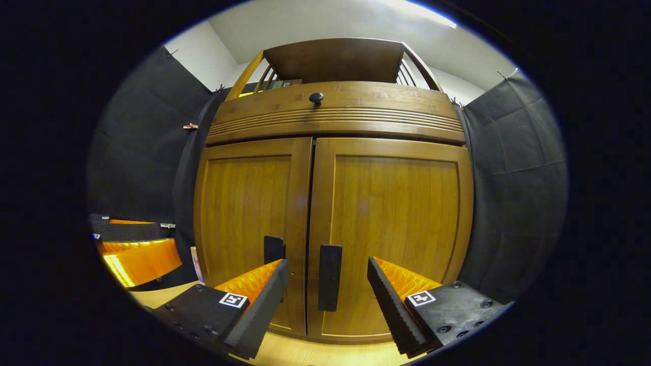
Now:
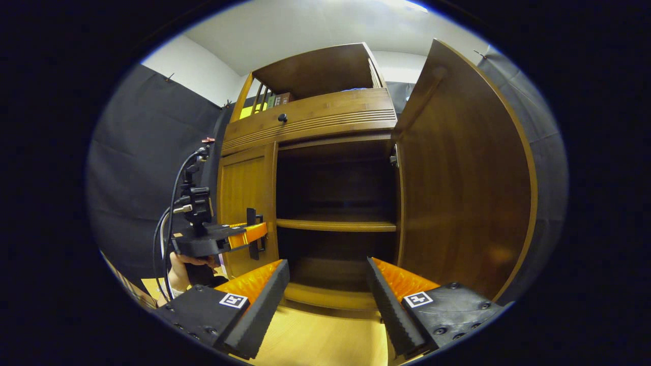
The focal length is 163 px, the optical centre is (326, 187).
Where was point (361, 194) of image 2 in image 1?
hidden
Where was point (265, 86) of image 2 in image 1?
[273, 70]
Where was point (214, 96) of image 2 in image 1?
[207, 79]
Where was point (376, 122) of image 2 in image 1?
[447, 131]
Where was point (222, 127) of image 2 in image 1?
[209, 114]
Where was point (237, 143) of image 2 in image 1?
[234, 127]
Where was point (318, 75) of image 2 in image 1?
[339, 66]
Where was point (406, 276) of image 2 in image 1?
on the gripper
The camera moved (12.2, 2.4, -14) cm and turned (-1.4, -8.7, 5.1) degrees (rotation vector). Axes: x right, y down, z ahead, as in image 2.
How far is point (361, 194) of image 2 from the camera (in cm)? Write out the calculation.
Same point in image 1: hidden, so can't triangulate
Estimated depth ≈ 70.2 cm
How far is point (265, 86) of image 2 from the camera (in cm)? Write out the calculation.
Same point in image 1: (273, 70)
Lens distortion: too large to triangulate
Estimated depth ≈ 71.2 cm
